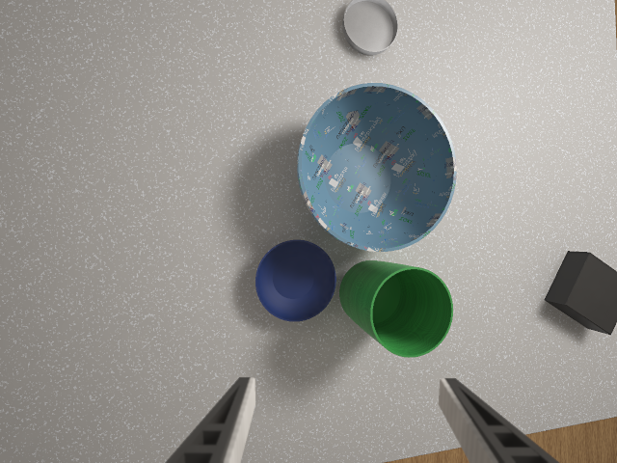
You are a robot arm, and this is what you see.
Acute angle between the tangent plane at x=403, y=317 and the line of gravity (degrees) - 2 degrees
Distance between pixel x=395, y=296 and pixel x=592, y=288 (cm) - 24.2 centimetres
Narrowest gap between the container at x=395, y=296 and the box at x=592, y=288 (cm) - 19.4 centimetres
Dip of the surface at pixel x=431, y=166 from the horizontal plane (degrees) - 64 degrees
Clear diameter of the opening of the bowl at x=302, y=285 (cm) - 7.9 centimetres
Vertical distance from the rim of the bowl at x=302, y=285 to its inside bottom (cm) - 2.0 centimetres
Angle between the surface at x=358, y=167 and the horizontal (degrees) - 0 degrees
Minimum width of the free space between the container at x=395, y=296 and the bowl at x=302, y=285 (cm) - 1.1 centimetres
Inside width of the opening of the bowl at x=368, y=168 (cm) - 14.8 centimetres
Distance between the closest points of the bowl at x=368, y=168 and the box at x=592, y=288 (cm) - 21.1 centimetres
